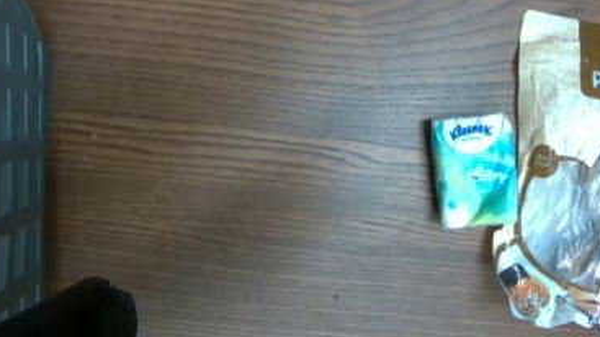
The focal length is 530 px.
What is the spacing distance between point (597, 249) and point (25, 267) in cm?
36.1

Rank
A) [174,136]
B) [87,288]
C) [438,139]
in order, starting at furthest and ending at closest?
[174,136] → [438,139] → [87,288]

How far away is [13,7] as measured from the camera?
1.024 feet

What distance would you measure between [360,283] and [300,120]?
0.408ft

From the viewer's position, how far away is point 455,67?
0.38m

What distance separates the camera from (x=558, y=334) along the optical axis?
1.272 feet

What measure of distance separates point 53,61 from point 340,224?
0.22 meters

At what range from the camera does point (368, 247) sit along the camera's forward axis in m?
0.38

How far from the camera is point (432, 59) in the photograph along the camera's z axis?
376 mm

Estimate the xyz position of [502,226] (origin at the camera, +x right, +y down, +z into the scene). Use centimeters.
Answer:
(14.5, 4.2, 36.9)

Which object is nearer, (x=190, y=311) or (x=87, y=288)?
(x=87, y=288)

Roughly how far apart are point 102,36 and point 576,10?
34.5 cm

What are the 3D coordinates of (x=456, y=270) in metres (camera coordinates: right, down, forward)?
(0.115, 0.075, 0.385)

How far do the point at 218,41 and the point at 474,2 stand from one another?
0.619 feet

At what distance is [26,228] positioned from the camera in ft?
1.09

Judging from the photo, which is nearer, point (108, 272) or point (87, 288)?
point (87, 288)

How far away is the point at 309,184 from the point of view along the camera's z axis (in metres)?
0.38

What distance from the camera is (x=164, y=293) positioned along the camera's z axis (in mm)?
385

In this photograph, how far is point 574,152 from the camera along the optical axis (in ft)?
1.16

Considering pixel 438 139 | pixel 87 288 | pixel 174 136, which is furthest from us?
pixel 174 136

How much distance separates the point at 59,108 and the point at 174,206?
0.10 meters

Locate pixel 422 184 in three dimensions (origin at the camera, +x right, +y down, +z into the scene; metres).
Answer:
(0.090, 0.011, 0.381)

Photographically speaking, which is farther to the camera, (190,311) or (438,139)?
(190,311)
